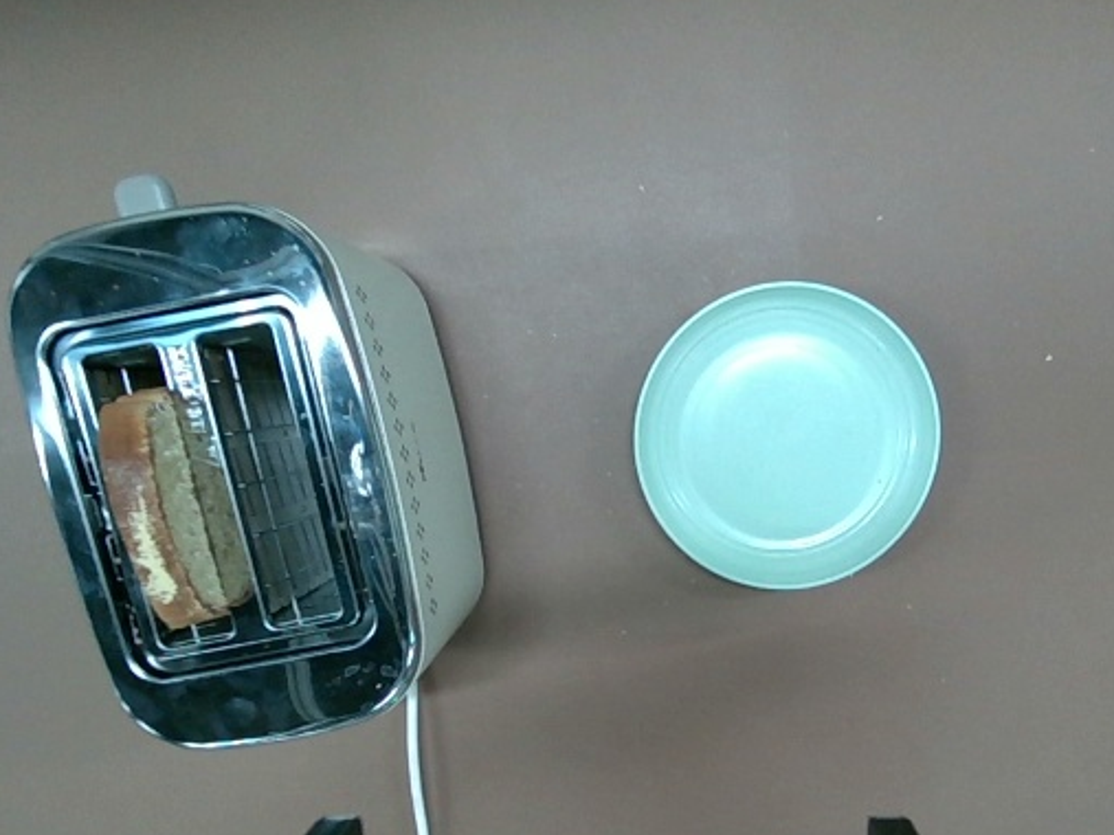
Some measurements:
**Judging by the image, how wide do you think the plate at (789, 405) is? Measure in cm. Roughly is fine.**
The physical width of the plate at (789, 405) comes out to 20cm.

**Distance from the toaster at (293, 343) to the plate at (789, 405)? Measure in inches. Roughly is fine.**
Straight-line distance, the plate at (789, 405) to the toaster at (293, 343): 12in.

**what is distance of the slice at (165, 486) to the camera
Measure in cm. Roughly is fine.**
The z-distance from the camera to the slice at (165, 486) is 35cm.

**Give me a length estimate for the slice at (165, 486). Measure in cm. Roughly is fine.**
In real life, the slice at (165, 486) is about 10cm long.

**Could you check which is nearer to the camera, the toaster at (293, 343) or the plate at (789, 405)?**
Of the toaster at (293, 343) and the plate at (789, 405), the camera is closer to the toaster.

